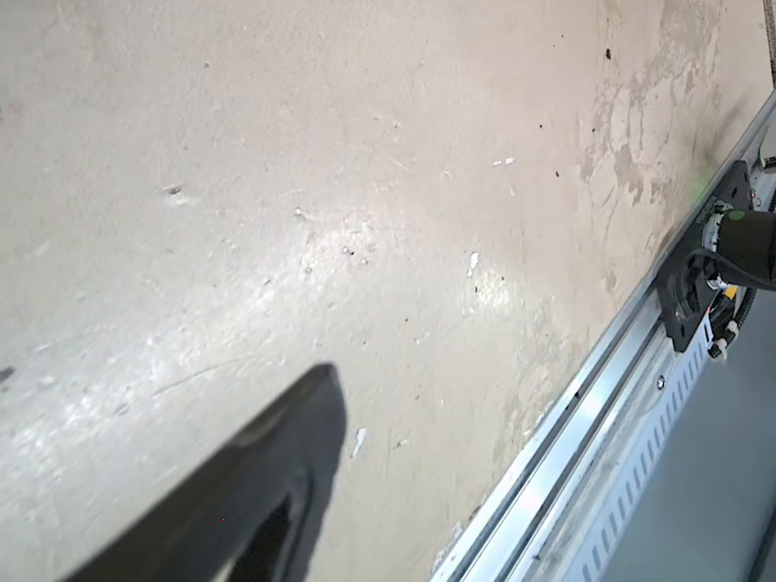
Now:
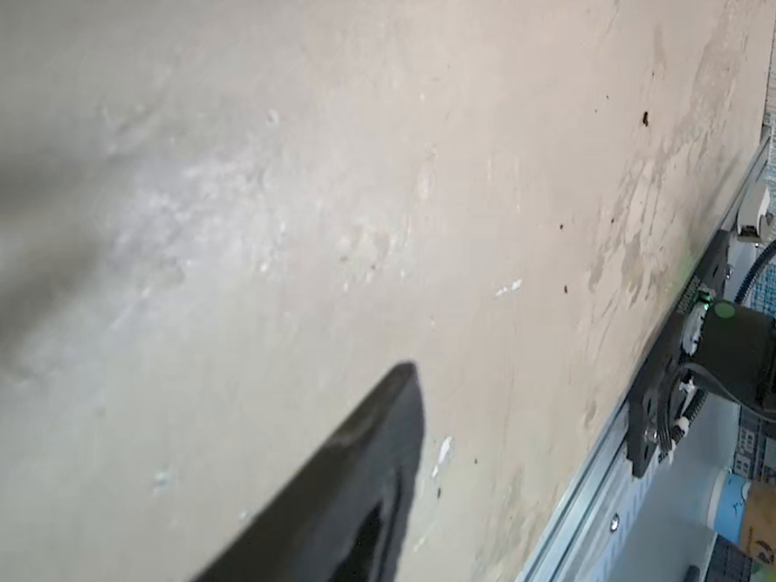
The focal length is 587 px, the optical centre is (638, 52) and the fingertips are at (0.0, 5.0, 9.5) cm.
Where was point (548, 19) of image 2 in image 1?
out of view
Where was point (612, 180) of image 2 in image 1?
[584, 98]
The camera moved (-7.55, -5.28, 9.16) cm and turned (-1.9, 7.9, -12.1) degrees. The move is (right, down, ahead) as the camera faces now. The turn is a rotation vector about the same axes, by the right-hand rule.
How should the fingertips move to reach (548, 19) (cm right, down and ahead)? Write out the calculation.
In image 1: out of view, so can't triangulate
Estimated depth ≈ 19.6 cm
Right of the camera = (x - centre x) · depth / focal length = (548 - 638) · 19.6 / 587 = -3.0 cm
Down from the camera = (y - centre y) · depth / focal length = (19 - 52) · 19.6 / 587 = -1.1 cm
Offset = (right, down, depth) - fingertips = (-3.0, -1.1, 19.6) - (0.0, 5.0, 9.5) = (-3.0, -6.1, 10.1) cm
Would the fingertips close on that exact spot? no
